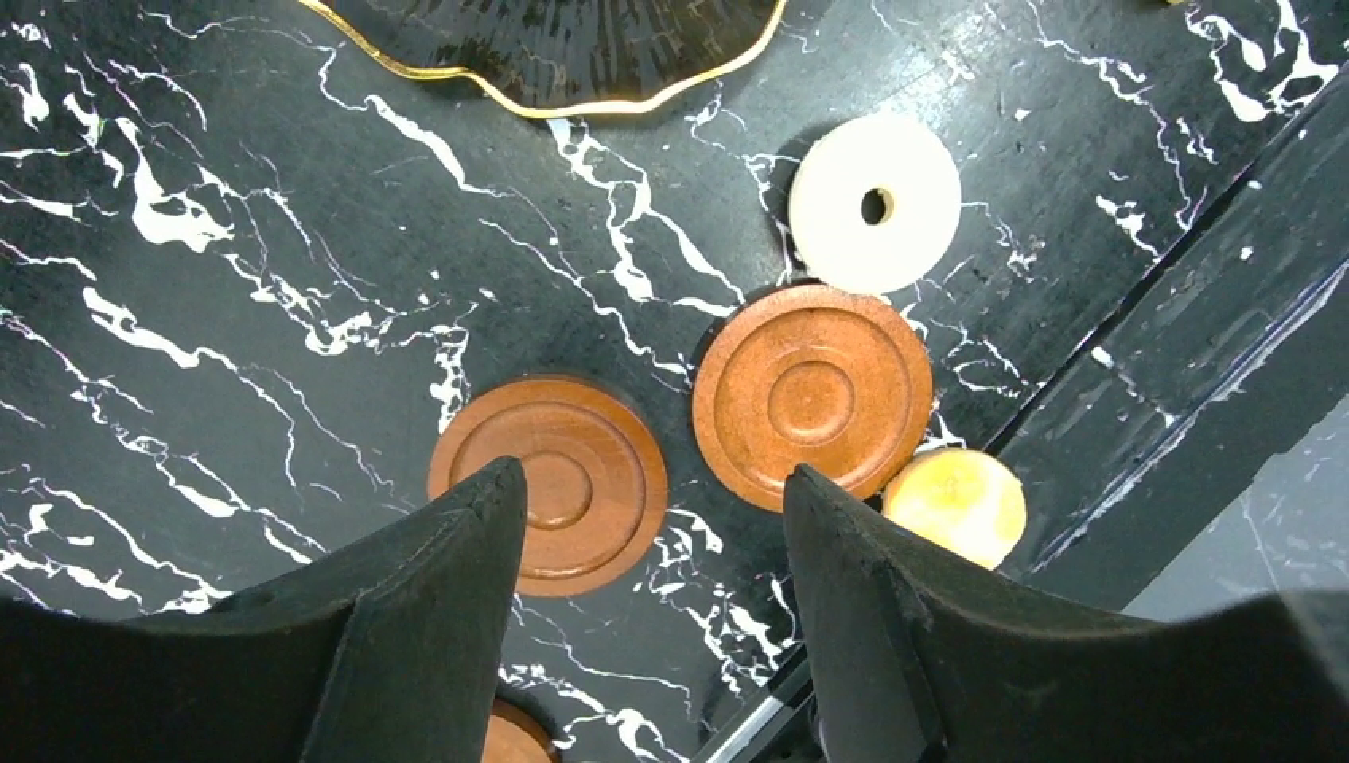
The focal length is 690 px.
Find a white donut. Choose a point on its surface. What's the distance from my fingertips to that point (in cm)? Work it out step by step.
Where the fingertips would meet: at (651, 470), depth ≈ 14.9 cm
White donut: at (883, 158), depth ≈ 26.5 cm
Forward = object depth - fingertip depth = 26.5 - 14.9 = 11.6 cm
Right of the fingertips ≈ 8.8 cm
Down from the fingertips ≈ -10.7 cm
Distance = √(forward² + right² + down²) = √(11.6² + 8.8² + (-10.7)²) = 18.1 cm
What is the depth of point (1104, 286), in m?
0.31
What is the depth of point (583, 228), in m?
0.29
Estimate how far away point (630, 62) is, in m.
0.25
